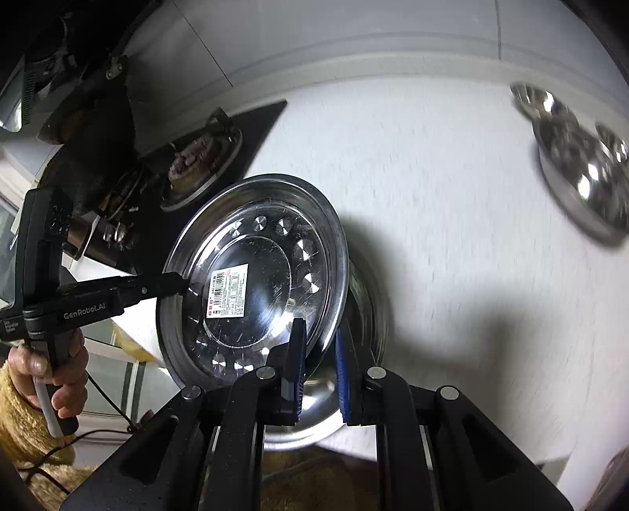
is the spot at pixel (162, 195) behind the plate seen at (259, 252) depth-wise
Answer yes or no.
Yes.
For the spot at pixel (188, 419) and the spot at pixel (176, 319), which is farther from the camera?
spot at pixel (176, 319)
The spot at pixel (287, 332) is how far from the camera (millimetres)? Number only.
138
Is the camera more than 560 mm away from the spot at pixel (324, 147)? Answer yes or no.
No.
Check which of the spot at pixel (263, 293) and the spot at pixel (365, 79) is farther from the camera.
spot at pixel (365, 79)
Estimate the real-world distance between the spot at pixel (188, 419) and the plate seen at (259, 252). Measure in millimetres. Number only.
127
